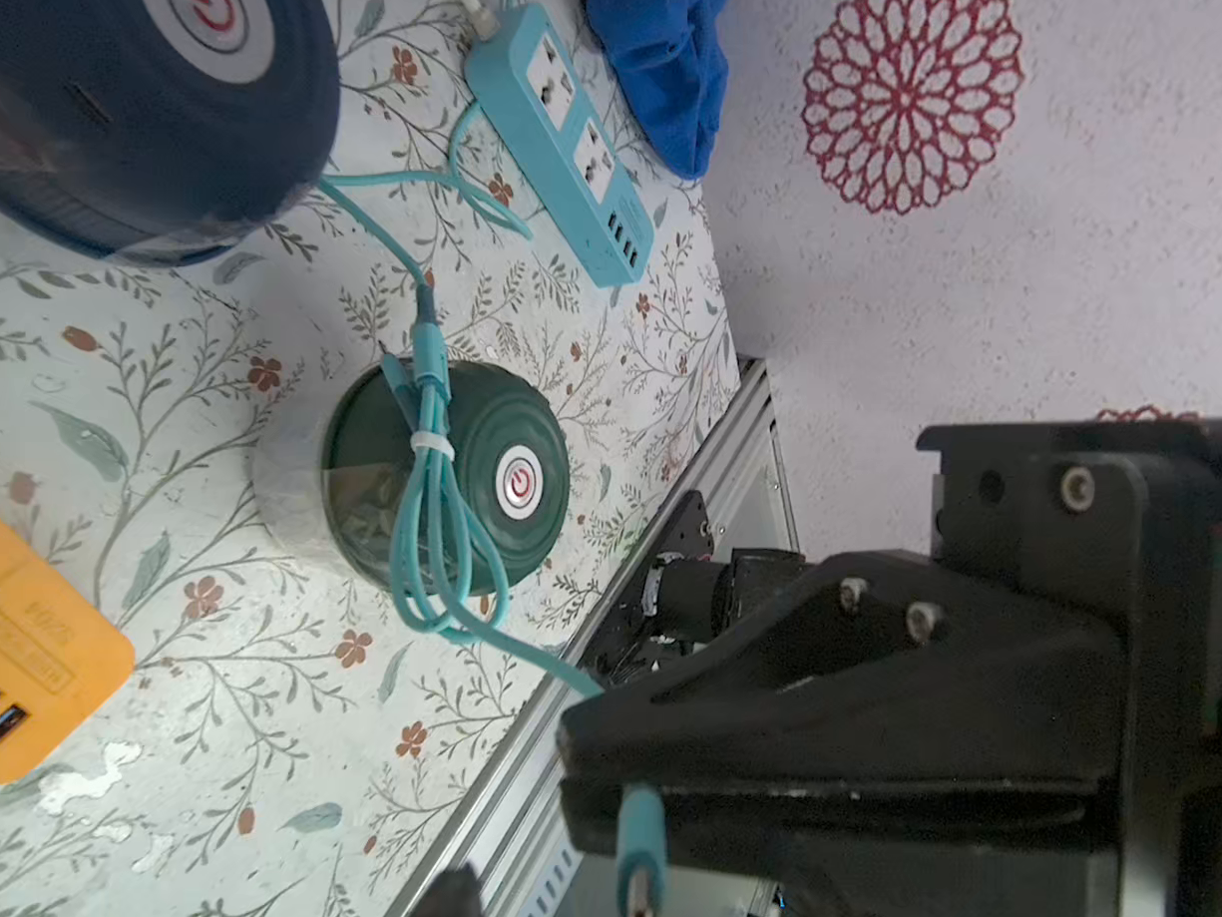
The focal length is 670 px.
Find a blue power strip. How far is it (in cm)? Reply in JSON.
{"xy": [519, 70], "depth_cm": 33.5}
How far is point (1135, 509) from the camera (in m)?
0.091
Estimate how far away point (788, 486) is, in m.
0.789
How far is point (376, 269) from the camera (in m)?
0.308
